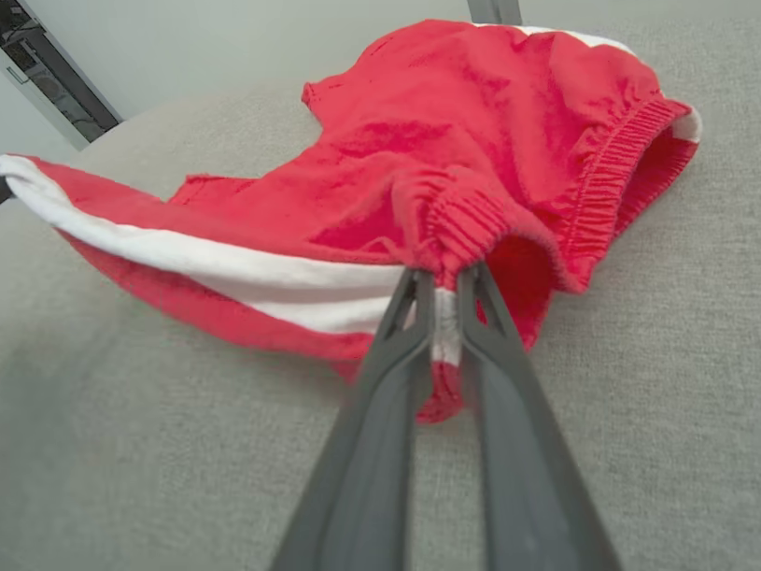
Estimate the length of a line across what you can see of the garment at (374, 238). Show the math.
True size ≈ 24.3 cm
Endpoints: (156, 307), (697, 137)
Apparent size = sqrt((697 - 156)^2 + (307 - 137)^2) = 567 px
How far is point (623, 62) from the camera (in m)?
0.223
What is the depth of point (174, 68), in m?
1.006
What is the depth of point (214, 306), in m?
0.167
